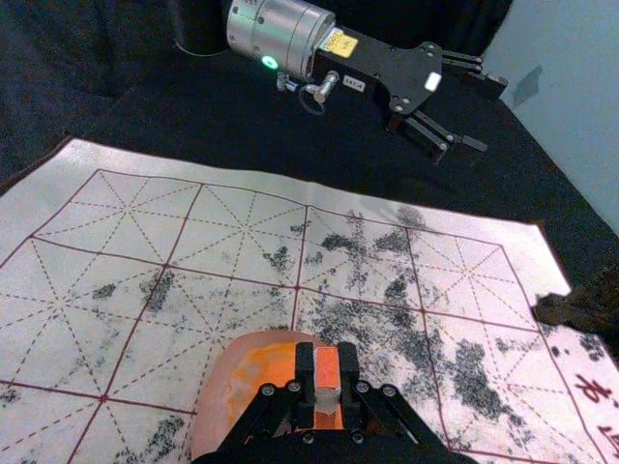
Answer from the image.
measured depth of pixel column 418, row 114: 27.7 cm
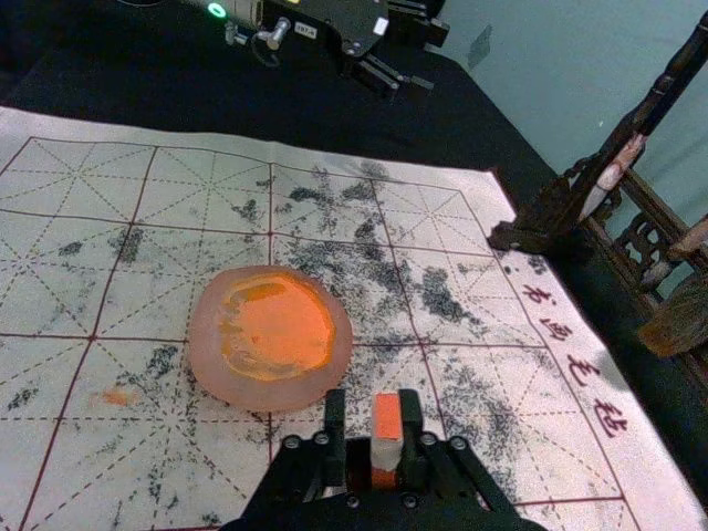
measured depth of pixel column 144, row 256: 29.2 cm
